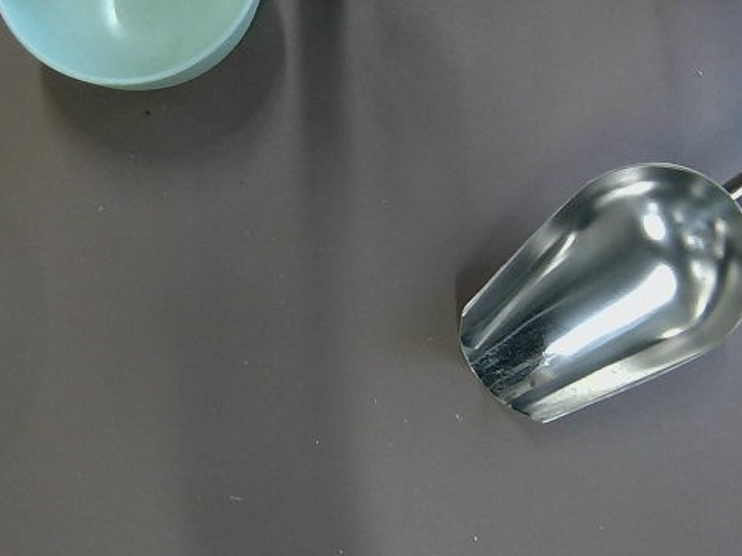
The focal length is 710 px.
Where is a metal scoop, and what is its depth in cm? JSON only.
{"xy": [636, 278], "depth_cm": 34.5}
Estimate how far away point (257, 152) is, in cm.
38.4
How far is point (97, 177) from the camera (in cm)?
38.6
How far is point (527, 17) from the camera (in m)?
0.384
